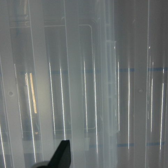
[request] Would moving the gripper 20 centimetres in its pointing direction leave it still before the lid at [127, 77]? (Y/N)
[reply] Y
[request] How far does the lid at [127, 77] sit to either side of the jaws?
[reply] Around 0.049 metres right.
